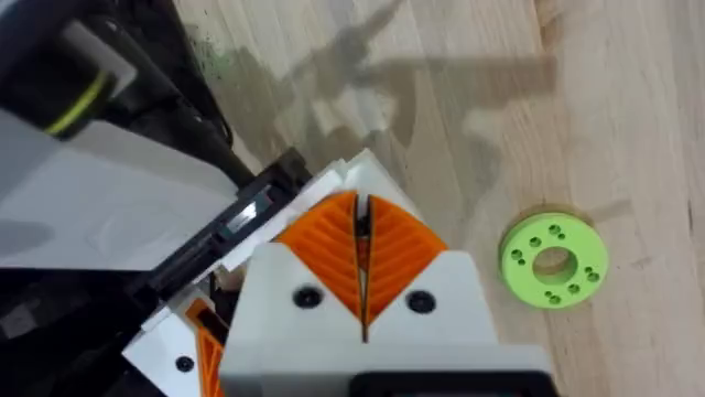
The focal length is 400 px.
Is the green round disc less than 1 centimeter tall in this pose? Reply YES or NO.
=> NO
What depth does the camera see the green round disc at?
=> 35.2 centimeters
